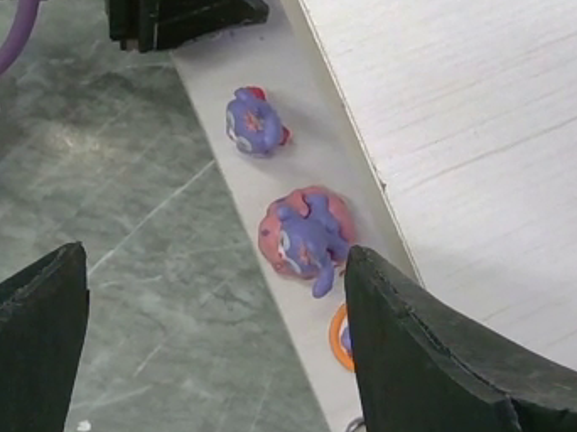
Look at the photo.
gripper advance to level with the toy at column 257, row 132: 20 cm.
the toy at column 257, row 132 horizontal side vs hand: Right.
